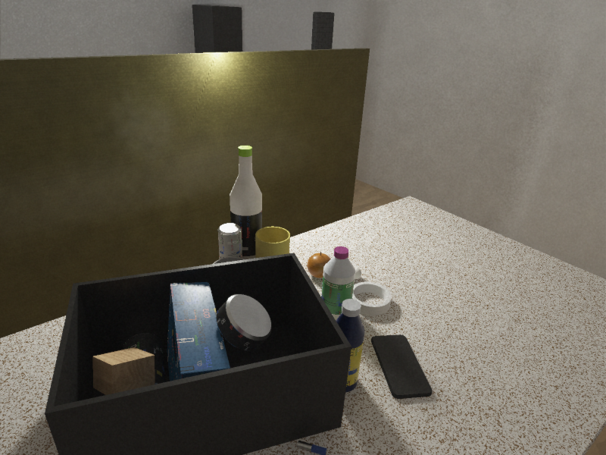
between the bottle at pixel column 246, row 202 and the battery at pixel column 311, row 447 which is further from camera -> The bottle
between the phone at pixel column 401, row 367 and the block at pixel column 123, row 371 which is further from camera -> The phone
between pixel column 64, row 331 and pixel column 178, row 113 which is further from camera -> Pixel column 178, row 113
